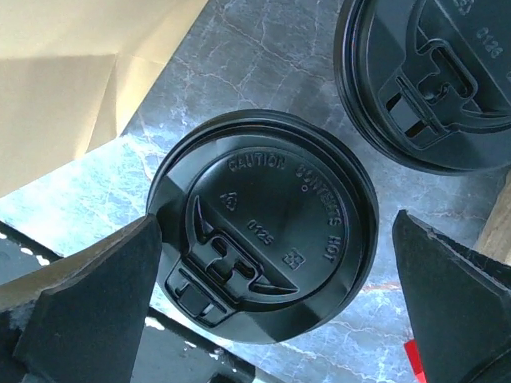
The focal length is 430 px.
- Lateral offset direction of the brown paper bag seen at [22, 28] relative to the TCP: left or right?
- left
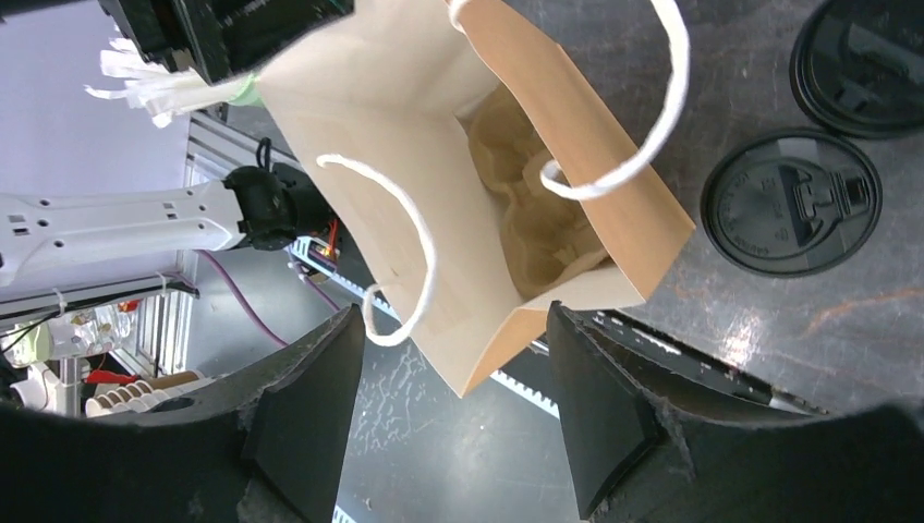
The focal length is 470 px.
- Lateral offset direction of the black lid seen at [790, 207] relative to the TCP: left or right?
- right
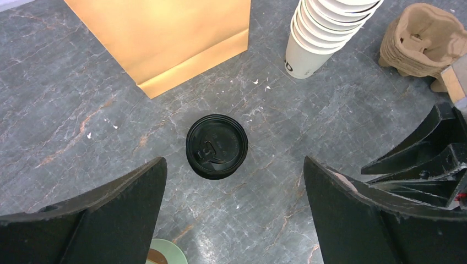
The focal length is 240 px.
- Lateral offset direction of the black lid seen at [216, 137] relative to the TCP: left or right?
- left
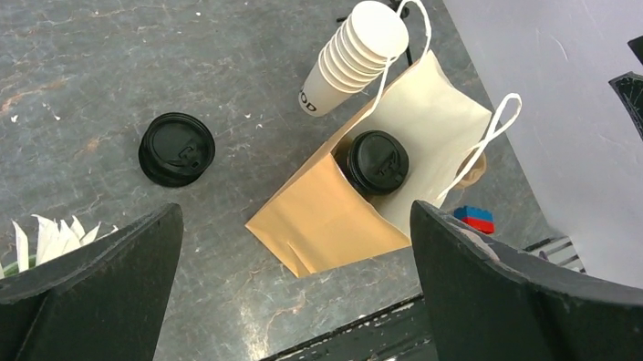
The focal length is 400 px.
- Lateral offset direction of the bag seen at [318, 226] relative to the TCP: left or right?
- right
